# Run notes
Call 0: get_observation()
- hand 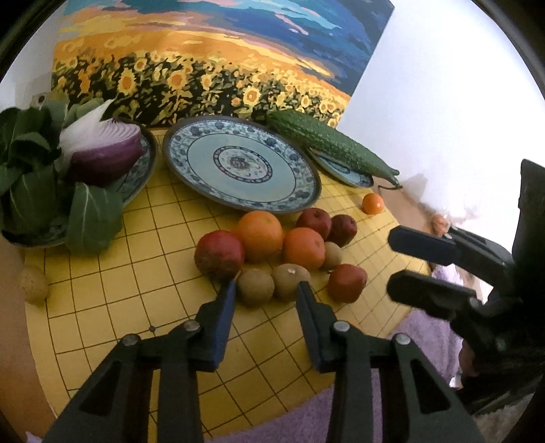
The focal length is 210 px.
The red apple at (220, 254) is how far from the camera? about 11.6 cm
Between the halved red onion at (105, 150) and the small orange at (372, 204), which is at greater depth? the small orange
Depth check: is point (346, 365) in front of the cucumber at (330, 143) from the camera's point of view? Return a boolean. true
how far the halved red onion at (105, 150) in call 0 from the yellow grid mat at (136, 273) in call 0 about 8.0 cm
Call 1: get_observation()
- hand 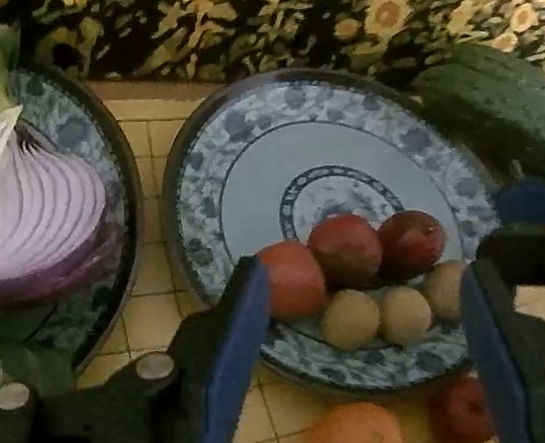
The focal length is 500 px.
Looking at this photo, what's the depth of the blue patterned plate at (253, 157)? about 23.9 cm
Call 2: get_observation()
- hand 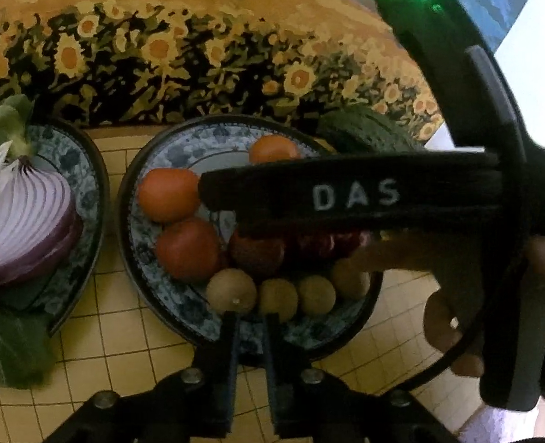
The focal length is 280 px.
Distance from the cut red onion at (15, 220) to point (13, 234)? about 0.7 cm
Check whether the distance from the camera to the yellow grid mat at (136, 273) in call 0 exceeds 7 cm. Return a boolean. true
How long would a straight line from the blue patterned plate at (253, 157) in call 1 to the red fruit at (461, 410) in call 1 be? about 14.8 cm
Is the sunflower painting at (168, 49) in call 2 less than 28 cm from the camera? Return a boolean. true
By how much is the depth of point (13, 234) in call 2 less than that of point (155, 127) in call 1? 16.5 cm
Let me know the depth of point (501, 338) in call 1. about 8.5 cm
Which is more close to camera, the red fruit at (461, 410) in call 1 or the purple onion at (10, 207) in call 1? the purple onion
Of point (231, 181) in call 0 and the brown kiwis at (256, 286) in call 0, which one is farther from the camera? point (231, 181) in call 0
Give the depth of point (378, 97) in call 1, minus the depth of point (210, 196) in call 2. 14.2 cm
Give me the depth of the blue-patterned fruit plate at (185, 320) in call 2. about 12.2 cm
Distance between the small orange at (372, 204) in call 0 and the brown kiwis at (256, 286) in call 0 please about 21.6 cm
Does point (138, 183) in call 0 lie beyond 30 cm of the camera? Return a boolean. false
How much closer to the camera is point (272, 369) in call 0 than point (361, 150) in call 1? 15.2 cm
